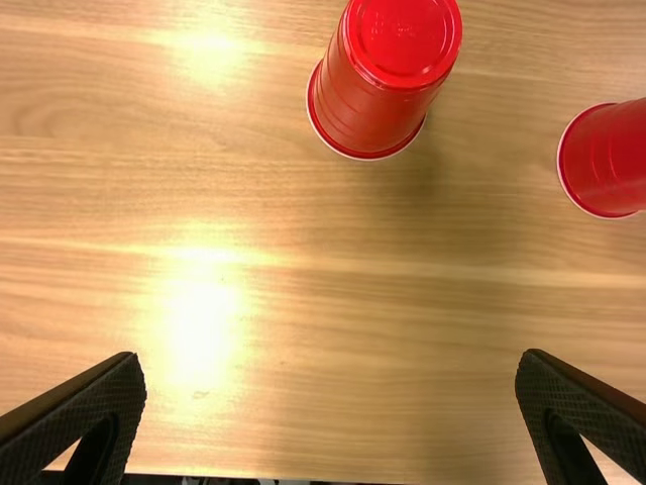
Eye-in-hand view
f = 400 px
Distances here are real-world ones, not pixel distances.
Measured point to point, point (337,269) and point (389,63) are 16.4 centimeters apart.
The vector from point (616,218) to point (604,142) has a length of 8.4 centimeters.
Point (616,218) appears at a camera distance of 33.2 centimeters.
